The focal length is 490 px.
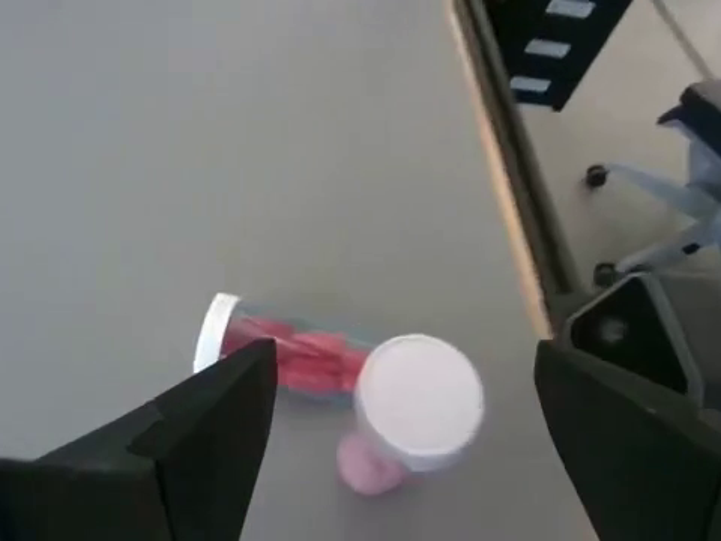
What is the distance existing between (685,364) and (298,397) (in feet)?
0.363

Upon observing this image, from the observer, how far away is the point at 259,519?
0.134 meters

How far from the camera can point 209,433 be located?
2.79 inches

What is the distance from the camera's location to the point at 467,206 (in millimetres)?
214

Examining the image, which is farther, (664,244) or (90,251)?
(664,244)

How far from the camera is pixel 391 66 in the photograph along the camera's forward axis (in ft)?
0.849

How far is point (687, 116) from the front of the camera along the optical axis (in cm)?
106.0

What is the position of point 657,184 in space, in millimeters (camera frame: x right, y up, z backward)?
(829, 242, -1344)

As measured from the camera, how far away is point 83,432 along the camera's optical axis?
0.452 feet

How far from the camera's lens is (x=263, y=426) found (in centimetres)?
9.5

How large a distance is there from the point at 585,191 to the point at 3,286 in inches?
59.83

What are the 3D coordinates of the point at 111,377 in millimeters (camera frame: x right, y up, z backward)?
(-75, -33, -147)

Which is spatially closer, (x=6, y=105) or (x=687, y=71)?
(x=6, y=105)

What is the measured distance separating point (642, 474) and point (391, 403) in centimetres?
4.5

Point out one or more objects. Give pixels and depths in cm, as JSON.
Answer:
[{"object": "white cap", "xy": [415, 403], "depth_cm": 9.8}]

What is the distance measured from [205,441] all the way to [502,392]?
12.3 cm

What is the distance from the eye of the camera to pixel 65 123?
0.649ft

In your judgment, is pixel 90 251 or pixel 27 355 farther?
pixel 90 251
